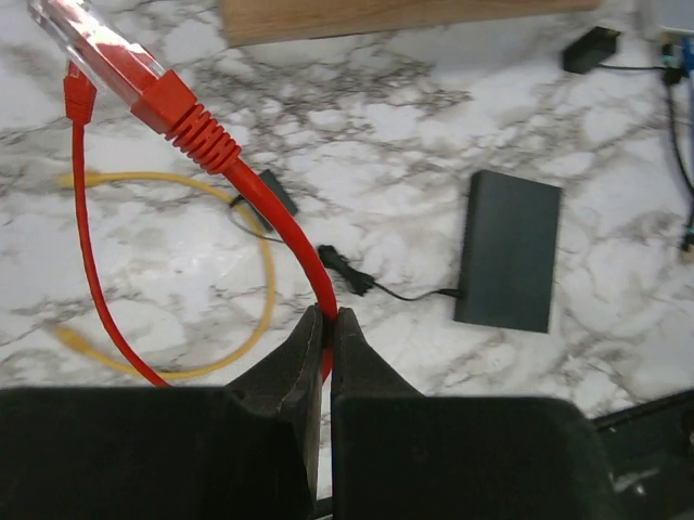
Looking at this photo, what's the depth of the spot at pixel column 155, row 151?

0.389 m

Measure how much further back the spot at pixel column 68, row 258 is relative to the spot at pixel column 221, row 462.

0.331 m

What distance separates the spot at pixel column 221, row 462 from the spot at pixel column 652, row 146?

0.634 m

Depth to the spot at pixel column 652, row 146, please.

0.516 m

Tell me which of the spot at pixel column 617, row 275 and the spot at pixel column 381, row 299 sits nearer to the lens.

the spot at pixel column 381, row 299

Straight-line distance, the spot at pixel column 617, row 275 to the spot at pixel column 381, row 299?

0.291 m

